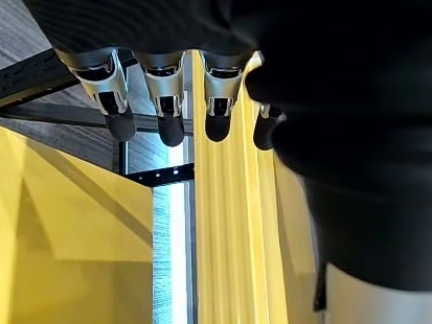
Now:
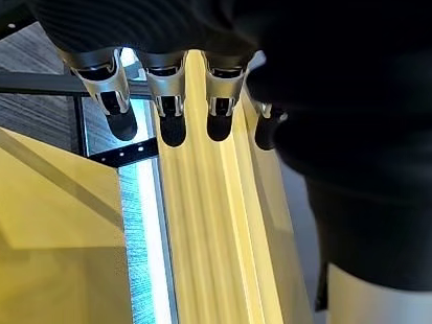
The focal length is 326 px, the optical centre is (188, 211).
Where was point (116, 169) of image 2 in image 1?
[151, 189]
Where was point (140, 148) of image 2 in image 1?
[175, 172]
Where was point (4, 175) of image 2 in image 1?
[55, 192]
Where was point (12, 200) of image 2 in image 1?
[59, 215]
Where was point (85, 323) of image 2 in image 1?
out of view
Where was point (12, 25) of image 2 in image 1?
hidden
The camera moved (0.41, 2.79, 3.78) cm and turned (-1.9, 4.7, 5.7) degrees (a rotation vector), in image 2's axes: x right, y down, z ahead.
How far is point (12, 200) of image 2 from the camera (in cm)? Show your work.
In image 1: (59, 215)
Lens distortion: small
Without the rotation = (59, 215) rotated by (1.9, -4.7, -5.7) degrees = (28, 219)
Disparity in y = 219 - 200 = 19 px
Pixels from centre = 219 - 211 = 8 px
Depth = (focal length * move down - pixels from centre * move ahead) / disparity = (326 * 2.79 - 8 * 3.78) / 19 = (909.54 - 30.24) / 19 = 879.3 / 19 = 46.3 cm
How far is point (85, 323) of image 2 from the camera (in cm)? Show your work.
In image 1: out of view, so can't triangulate
Depth ~ 55.9 cm
